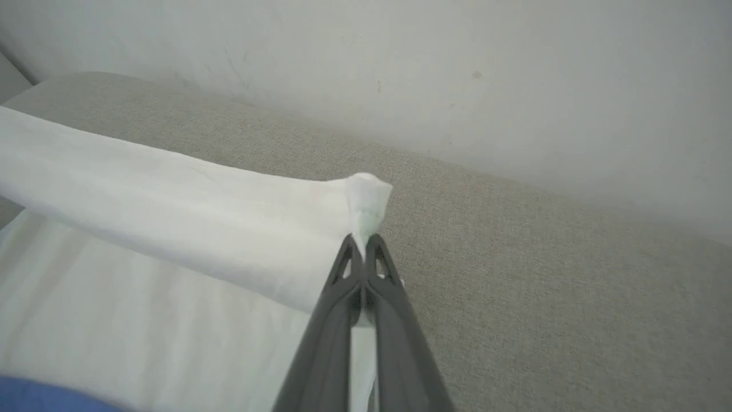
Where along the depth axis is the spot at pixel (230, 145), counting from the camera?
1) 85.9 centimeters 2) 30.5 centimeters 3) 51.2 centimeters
2)
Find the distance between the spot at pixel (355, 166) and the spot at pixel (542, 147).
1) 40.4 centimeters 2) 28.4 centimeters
2)
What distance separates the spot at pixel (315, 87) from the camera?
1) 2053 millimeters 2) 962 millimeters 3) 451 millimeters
3)
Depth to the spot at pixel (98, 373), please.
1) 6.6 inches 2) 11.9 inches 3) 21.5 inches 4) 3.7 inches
1)
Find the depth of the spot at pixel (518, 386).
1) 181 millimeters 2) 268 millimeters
1)
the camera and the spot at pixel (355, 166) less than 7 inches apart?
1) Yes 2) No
2)
